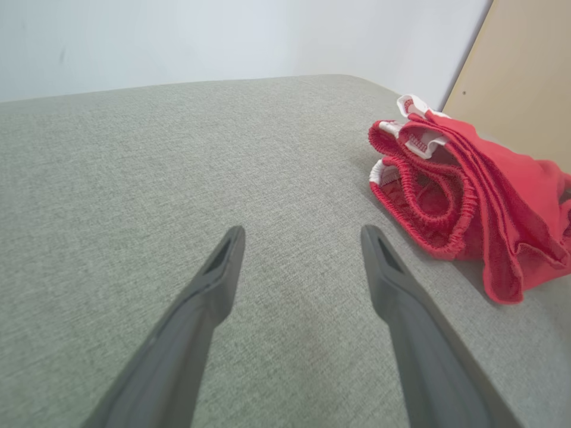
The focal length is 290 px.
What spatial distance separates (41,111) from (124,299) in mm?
222

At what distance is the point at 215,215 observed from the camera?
18.1 cm

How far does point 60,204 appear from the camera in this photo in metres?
0.168

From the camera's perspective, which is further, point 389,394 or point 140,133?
point 140,133

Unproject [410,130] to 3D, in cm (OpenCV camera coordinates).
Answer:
(8.8, -5.9, 20.0)

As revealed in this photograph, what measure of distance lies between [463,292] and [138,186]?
8.74 inches

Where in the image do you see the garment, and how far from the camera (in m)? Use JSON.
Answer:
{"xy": [478, 189], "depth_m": 0.170}

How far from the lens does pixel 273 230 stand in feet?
0.591

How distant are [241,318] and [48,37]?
0.517 metres

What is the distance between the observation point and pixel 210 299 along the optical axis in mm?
81

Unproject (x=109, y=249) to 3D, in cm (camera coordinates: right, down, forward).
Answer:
(-9.1, 1.8, 15.1)

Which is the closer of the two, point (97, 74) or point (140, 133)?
point (140, 133)

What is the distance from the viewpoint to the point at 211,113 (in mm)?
288

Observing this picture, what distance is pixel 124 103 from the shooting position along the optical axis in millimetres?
287

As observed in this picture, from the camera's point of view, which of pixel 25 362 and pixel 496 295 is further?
pixel 496 295

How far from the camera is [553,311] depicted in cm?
18.5

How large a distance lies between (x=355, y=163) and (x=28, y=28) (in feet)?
1.588

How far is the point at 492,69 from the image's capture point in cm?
104.0
